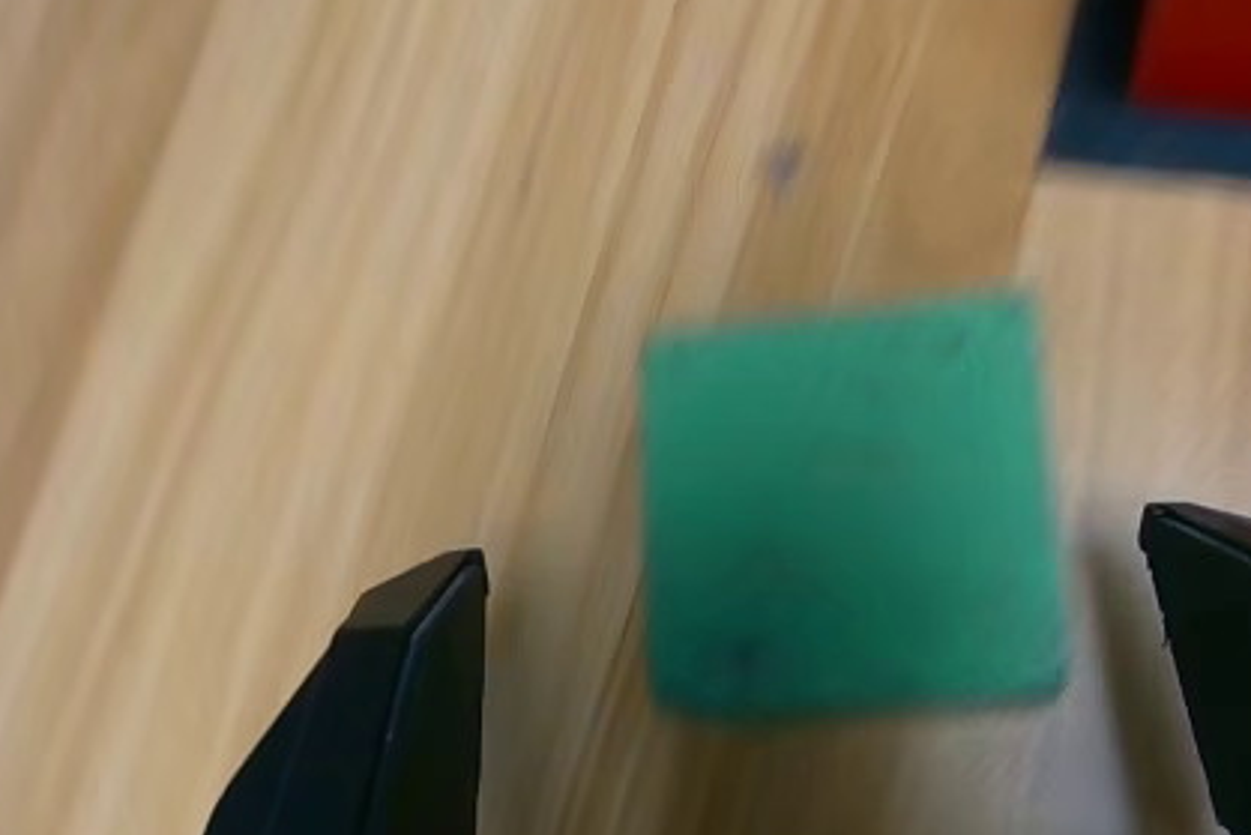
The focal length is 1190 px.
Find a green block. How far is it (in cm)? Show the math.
Position in the image: (848, 486)
Edges: (834, 315), (862, 712)
Size in pixels = √((862 - 834)² + (712 - 315)²) = 398 px
Real size ≈ 4.2 cm
Distance = focal length × real size / size in pixels = 1190 × 4.2 / 398 = 12.6 cm
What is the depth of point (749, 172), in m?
0.173
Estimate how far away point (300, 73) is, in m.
0.195
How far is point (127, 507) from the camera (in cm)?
18.3
